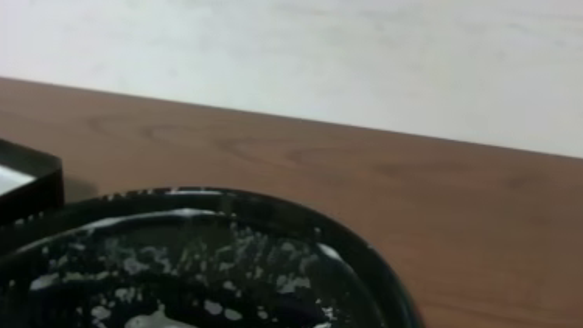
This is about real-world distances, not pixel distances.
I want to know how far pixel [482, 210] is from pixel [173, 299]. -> They're about 11.2in apart.
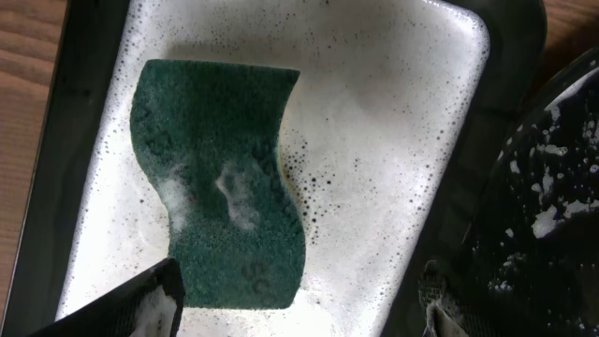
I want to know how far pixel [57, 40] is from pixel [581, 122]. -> They're about 11.3in apart.
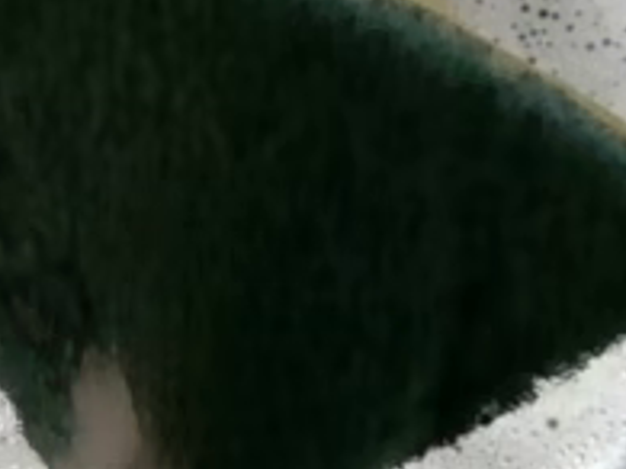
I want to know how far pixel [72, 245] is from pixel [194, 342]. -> They're about 0.5in apart.
